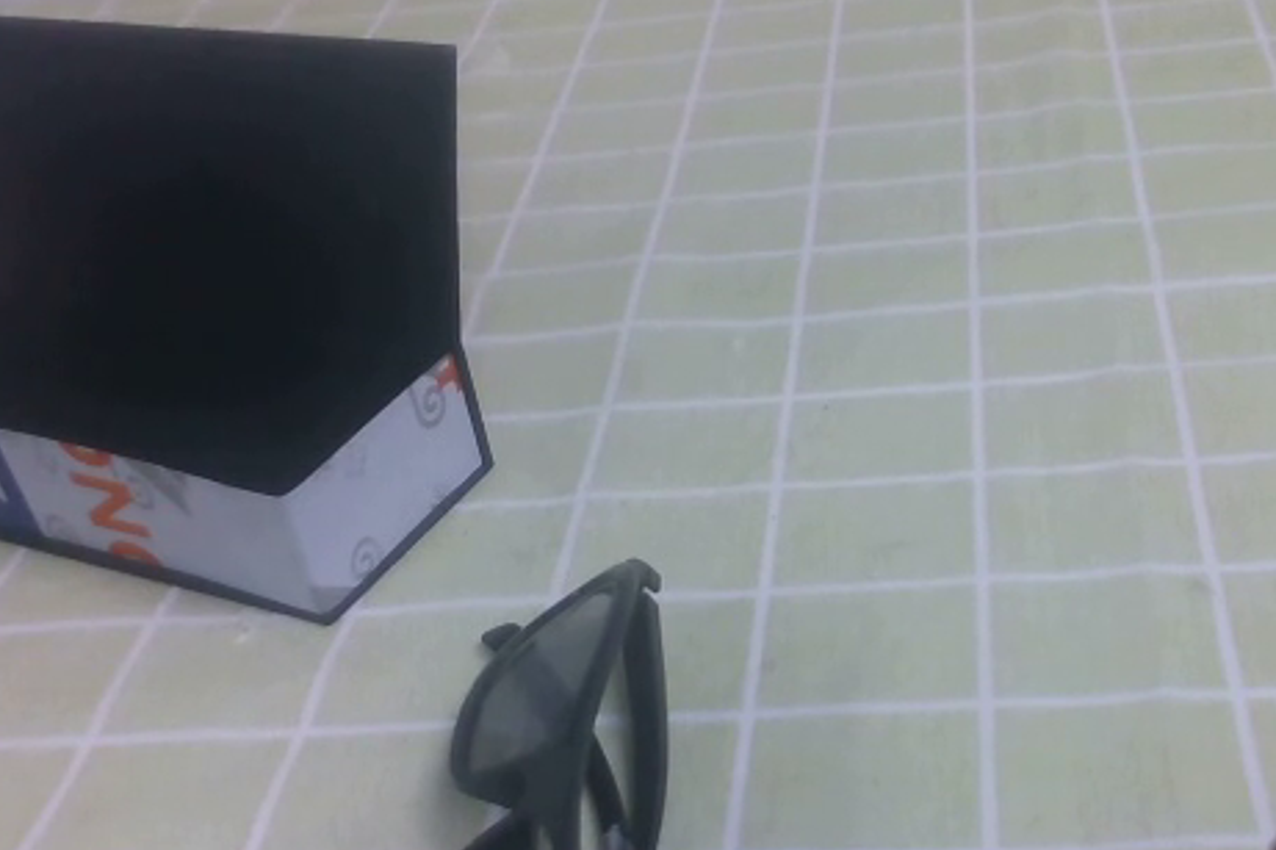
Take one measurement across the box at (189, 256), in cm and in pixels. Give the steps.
Physical span: about 13.4 cm
Edges: (168, 580), (205, 30)
Span in pixels = sqrt((205 - 168)^2 + (580 - 30)^2) = 551 px
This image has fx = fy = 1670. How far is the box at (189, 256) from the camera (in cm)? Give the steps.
Distance = focal length * physical span / span in pixels = 1670 * 13.4 / 551 = 40.6 cm
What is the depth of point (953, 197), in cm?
54.0
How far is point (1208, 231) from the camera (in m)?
0.499
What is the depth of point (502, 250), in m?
0.555
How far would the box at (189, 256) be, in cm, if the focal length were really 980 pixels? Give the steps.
Distance = focal length * physical span / span in pixels = 980 * 13.4 / 551 = 23.8 cm
